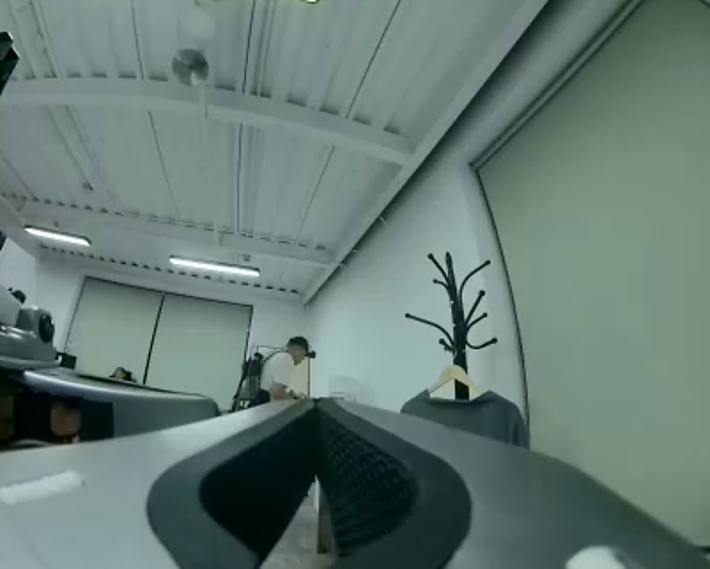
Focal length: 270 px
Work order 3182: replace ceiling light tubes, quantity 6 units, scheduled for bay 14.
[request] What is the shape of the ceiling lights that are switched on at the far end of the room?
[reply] They are long, narrow and straight.
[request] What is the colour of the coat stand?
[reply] Black
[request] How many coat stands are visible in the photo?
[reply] There is one coat stand.
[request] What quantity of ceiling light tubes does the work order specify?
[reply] 6 units
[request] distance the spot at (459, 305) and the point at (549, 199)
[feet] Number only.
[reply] 2.5
